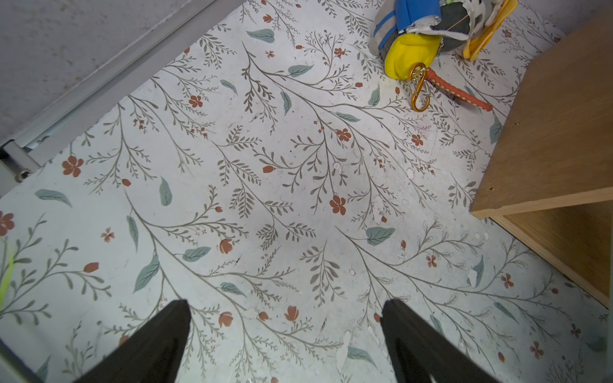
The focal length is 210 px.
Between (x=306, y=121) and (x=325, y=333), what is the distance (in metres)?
0.192

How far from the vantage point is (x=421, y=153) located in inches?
9.54

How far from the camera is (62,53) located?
225mm

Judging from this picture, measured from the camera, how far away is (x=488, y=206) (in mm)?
212

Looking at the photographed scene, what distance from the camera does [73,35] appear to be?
22.4cm

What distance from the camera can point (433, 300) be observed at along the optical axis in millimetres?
203

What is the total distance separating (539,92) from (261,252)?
1.170 feet

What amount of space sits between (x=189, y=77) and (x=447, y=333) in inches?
13.61

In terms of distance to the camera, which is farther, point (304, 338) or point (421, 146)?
point (421, 146)

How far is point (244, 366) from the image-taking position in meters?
0.171

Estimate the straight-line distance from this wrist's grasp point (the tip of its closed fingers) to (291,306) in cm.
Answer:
10.2

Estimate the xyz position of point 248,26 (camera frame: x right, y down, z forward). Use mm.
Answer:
(-51, -179, 253)

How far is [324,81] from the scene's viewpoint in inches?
9.79

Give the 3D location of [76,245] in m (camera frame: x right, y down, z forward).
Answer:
(-0.176, 0.043, 0.175)

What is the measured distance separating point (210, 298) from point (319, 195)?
0.129m

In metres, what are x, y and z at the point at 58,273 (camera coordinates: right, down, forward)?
(-0.184, 0.063, 0.169)

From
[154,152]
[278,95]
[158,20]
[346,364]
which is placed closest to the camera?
[346,364]

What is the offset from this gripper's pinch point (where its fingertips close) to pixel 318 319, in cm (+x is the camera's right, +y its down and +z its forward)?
(2.3, 5.5, 9.1)

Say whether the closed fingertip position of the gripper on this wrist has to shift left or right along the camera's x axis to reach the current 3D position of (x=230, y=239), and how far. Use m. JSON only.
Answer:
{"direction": "left", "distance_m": 0.056}

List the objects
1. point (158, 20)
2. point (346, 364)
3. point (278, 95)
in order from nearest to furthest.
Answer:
point (346, 364)
point (278, 95)
point (158, 20)

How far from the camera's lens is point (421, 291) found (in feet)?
0.670

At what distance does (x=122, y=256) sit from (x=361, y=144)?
0.244 meters

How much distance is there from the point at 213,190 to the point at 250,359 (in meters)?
0.137

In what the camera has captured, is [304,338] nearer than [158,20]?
Yes

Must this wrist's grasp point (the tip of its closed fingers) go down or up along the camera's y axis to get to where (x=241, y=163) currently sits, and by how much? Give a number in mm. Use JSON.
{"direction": "up", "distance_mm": 74}

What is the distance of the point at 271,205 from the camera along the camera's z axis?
0.205 meters
